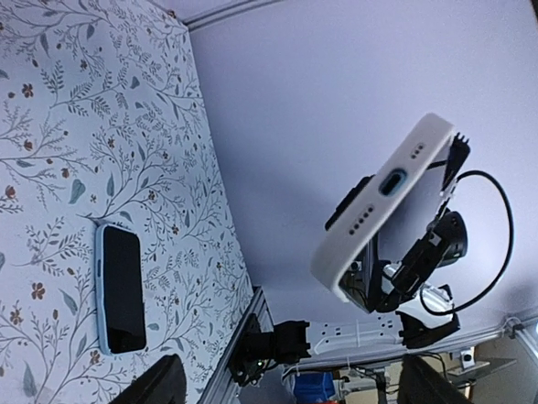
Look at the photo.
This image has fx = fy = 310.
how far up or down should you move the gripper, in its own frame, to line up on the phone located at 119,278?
117 mm down.
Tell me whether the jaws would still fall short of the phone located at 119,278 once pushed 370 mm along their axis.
No.
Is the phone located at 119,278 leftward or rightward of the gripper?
Left.
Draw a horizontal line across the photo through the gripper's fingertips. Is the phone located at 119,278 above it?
Yes.
